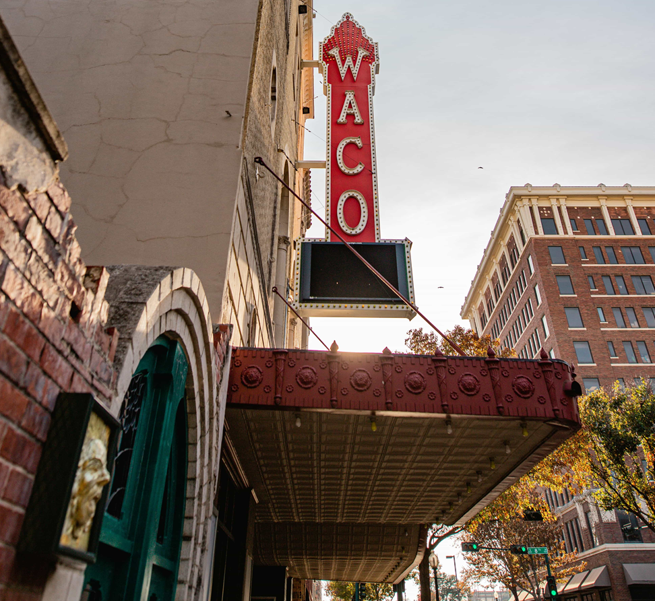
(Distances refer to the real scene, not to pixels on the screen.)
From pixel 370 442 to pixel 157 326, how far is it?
4711mm

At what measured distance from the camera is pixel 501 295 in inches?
2083

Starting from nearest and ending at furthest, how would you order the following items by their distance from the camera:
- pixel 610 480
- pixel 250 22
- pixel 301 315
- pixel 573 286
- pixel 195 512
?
pixel 195 512 < pixel 250 22 < pixel 301 315 < pixel 610 480 < pixel 573 286

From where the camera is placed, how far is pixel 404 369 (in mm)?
6143

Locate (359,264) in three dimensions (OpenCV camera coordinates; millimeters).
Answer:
(602, -678, 9751)

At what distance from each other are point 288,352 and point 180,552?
2434 mm

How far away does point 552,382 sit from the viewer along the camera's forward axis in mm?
6255

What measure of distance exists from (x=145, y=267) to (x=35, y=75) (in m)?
6.13

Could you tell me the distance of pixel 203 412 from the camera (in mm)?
4731

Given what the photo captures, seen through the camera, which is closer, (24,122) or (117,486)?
(24,122)

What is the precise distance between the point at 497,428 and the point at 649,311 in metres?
41.7

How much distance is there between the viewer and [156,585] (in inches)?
157

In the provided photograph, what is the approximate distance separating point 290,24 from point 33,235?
15.0 metres

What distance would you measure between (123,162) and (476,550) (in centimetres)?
2348

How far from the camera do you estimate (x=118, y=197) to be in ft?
22.0

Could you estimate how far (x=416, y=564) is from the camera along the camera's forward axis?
1622 centimetres

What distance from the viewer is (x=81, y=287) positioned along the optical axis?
8.15ft

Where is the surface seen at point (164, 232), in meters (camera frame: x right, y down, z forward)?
(-2.01, -0.84, 6.40)

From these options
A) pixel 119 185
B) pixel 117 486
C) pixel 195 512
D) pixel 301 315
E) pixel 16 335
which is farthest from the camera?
pixel 301 315

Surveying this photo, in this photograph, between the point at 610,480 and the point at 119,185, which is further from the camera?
the point at 610,480

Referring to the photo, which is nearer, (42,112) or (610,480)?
(42,112)

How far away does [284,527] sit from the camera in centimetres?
1341

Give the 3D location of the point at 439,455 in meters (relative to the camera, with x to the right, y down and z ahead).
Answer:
(1.70, 2.36, 7.94)
